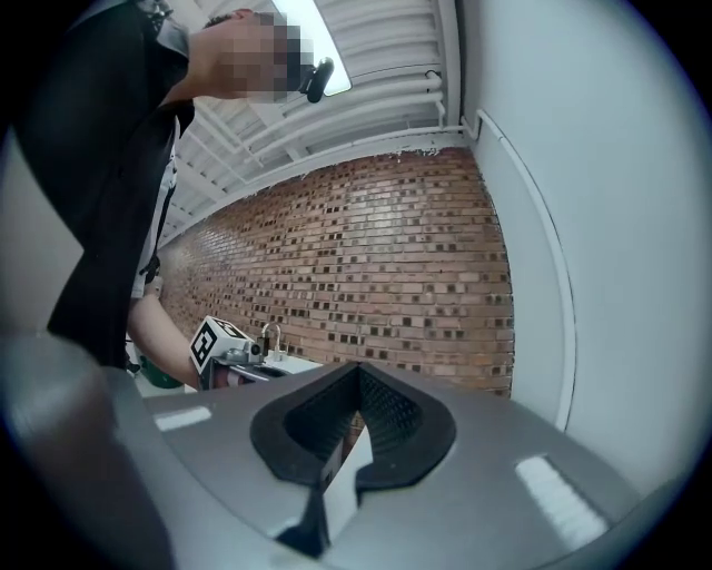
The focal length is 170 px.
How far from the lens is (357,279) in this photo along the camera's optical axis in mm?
988

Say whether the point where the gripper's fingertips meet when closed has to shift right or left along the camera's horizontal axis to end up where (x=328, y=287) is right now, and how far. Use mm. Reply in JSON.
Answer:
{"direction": "left", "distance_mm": 192}

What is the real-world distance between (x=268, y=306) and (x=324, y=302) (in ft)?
1.586

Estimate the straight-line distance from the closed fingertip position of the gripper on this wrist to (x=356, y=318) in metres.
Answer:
0.838

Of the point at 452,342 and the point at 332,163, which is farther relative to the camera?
the point at 332,163

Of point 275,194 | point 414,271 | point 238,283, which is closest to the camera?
point 414,271

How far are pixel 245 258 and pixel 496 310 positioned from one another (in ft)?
6.342

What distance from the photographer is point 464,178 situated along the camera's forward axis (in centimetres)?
93.8

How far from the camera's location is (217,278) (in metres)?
1.511

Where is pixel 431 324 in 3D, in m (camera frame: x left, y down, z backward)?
(-0.353, 0.212, -0.802)

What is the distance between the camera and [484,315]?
0.727 meters

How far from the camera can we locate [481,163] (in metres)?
0.880

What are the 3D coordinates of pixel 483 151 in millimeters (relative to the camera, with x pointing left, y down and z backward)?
(-811, -864, -804)

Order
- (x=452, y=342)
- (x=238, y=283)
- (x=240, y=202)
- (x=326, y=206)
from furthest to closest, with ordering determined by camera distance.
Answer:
1. (x=240, y=202)
2. (x=238, y=283)
3. (x=326, y=206)
4. (x=452, y=342)

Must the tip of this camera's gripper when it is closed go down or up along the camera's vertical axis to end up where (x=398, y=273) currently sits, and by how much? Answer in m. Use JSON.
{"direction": "up", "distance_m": 0.103}

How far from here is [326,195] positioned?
1.267 m

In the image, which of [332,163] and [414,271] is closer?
[414,271]

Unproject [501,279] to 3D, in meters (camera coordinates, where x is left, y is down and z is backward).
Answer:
(-0.733, -0.012, -0.737)

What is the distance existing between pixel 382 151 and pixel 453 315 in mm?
1383

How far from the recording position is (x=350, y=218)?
44.16 inches

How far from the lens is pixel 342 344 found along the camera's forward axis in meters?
0.918

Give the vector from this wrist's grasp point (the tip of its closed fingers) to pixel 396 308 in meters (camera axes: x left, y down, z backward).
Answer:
(-0.196, 0.088, -0.770)

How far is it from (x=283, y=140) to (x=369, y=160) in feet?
2.846

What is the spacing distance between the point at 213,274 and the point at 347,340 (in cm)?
179.4

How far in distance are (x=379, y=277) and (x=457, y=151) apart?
1.177 m

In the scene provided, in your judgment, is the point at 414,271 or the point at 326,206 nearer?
the point at 414,271

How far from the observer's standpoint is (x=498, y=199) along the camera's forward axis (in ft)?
2.499
